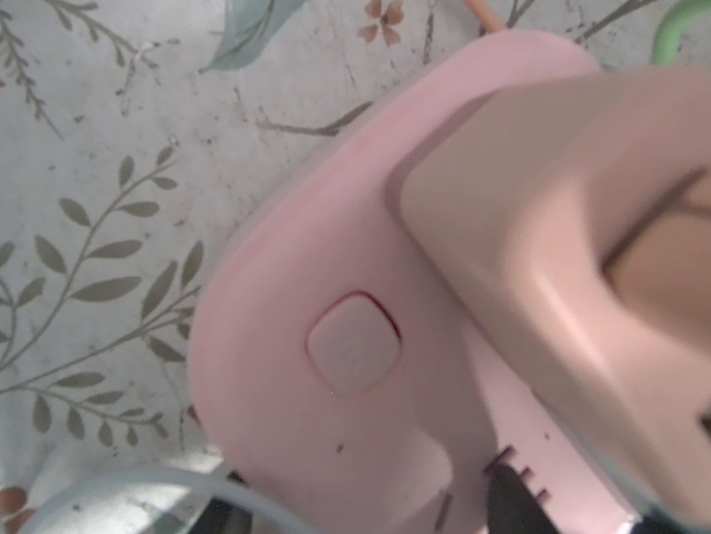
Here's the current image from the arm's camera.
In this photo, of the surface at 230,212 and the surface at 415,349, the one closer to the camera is the surface at 415,349.
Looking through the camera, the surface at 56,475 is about 4.5 inches away.
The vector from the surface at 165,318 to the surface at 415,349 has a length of 2.2 inches.
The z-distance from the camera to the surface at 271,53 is 4.1 inches.
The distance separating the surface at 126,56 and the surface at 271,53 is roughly 1.2 inches.
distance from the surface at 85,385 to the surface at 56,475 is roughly 0.8 inches
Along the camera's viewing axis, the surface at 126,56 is 3.9 inches out.
